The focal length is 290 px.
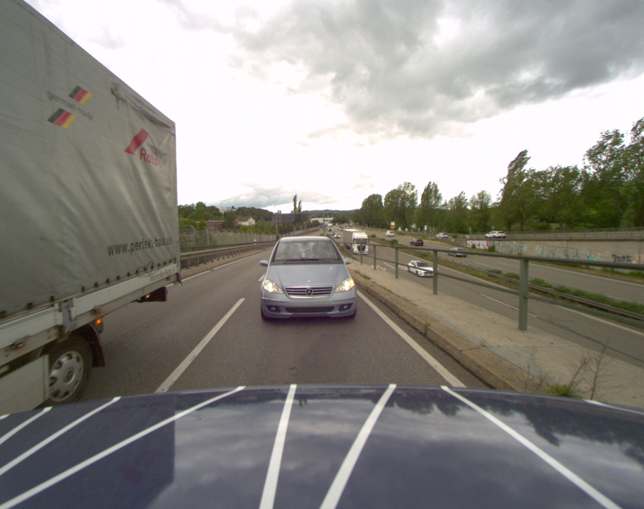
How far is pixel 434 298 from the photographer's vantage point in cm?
667

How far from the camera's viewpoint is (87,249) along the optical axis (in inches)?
96.2

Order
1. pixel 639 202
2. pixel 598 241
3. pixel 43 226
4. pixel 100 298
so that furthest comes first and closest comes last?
pixel 639 202
pixel 598 241
pixel 100 298
pixel 43 226

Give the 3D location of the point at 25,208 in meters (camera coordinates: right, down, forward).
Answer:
(-2.06, -0.32, 1.82)

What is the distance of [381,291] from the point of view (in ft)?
26.3

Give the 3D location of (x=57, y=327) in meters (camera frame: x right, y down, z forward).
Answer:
(-2.12, 0.58, 2.18)

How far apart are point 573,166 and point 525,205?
10.6 metres

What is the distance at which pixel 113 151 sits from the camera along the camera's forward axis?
112 inches

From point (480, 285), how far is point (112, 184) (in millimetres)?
31721

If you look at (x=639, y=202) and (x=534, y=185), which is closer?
(x=639, y=202)

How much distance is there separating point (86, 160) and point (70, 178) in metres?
0.32

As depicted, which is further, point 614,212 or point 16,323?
point 614,212

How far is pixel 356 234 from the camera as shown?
54.9m

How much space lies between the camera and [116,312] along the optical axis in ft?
9.67

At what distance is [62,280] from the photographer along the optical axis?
7.14 ft

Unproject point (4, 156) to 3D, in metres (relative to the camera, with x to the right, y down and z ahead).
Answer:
(-2.06, -0.63, 1.66)

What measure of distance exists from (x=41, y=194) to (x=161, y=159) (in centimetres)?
217

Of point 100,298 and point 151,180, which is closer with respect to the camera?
point 100,298

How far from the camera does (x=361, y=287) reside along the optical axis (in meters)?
8.84

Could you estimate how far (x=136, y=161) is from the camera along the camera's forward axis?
327 centimetres

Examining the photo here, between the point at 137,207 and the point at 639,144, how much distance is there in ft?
224

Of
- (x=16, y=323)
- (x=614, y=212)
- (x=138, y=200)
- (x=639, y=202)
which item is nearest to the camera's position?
(x=16, y=323)

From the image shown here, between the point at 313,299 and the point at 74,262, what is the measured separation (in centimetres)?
350
